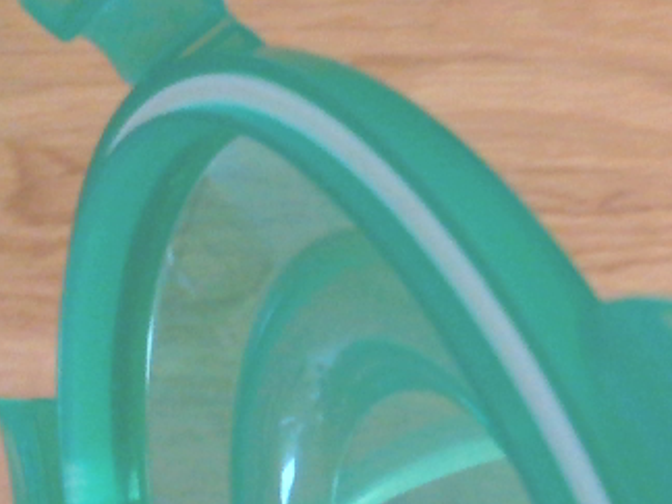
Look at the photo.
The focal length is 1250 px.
depth of pixel x=534, y=175: 0.368 m
camera range to pixel x=370, y=61: 0.359 m
range to pixel x=660, y=104: 0.369 m
depth of pixel x=598, y=241: 0.373 m
